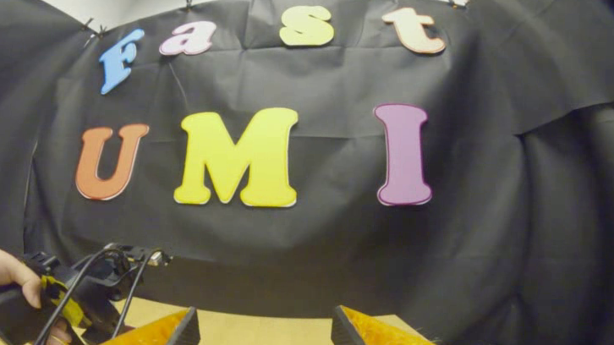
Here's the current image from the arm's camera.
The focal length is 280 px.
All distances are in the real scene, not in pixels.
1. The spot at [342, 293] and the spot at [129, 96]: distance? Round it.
42 in.
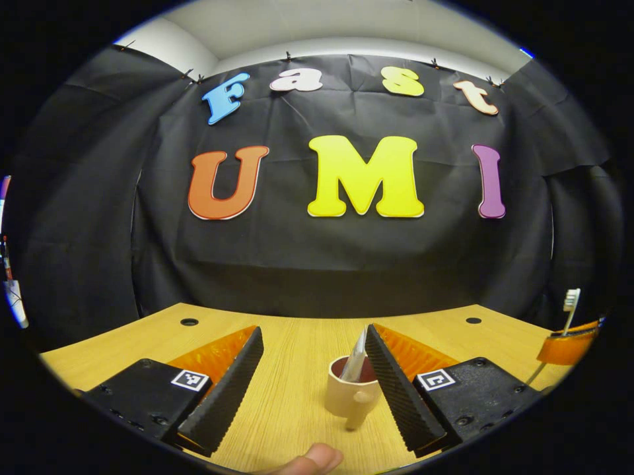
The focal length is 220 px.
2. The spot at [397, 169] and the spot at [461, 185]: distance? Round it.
9 in.
